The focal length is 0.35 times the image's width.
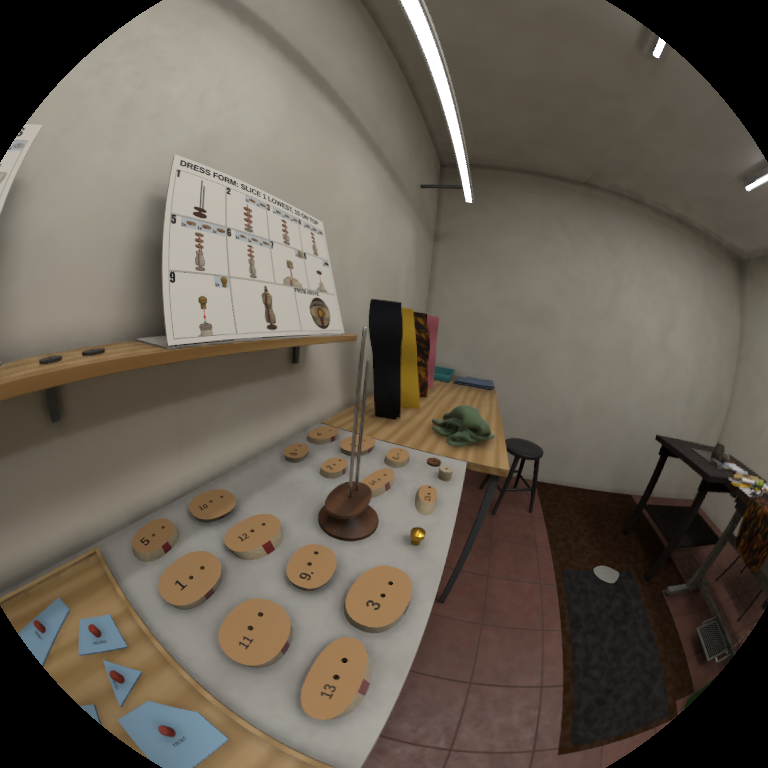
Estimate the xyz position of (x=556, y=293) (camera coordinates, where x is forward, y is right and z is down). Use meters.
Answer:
(1.655, 1.309, -0.687)

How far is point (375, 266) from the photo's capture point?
3.438 ft

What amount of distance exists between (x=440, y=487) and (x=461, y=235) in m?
1.946

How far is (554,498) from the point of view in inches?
66.13

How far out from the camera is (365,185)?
806 millimetres

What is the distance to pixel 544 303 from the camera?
170.8 cm

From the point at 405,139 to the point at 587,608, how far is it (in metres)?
2.585

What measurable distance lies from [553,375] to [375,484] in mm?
1832

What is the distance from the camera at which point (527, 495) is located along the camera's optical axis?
68.58 inches

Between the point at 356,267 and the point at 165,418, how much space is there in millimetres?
783

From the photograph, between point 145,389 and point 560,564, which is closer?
point 145,389

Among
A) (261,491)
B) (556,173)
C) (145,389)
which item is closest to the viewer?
(145,389)

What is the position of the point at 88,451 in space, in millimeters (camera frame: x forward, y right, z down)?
(213, -446, 102)

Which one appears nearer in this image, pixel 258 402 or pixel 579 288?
pixel 258 402

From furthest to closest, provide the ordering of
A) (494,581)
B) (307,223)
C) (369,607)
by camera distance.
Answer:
1. (494,581)
2. (307,223)
3. (369,607)

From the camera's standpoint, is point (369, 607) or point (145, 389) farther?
point (145, 389)

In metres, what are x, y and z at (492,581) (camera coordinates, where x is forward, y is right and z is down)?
(0.993, 0.537, 0.978)

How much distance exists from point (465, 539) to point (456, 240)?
2.102m

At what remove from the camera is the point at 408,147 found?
1064 millimetres

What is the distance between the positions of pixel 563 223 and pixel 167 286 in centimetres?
239.3

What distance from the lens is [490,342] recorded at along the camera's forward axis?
1919 millimetres

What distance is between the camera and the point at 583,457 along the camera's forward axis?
176.6 cm

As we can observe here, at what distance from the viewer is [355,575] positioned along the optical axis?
32.4 centimetres
